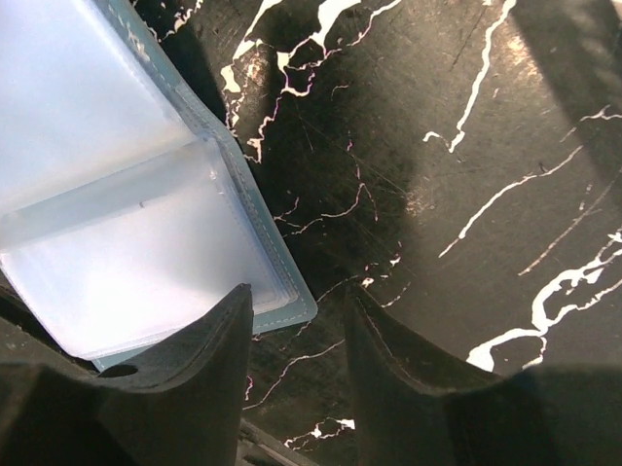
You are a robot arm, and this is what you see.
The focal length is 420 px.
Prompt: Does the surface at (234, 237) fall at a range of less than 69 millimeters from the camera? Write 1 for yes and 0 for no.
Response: 0

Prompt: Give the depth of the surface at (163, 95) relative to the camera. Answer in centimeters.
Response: 11.3 centimeters

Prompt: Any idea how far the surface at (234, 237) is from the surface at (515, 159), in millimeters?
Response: 93 millimeters

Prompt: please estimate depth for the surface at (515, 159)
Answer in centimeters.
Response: 13.0 centimeters

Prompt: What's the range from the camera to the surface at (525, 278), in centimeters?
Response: 15.2 centimeters

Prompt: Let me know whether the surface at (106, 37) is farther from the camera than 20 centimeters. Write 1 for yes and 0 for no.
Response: 0

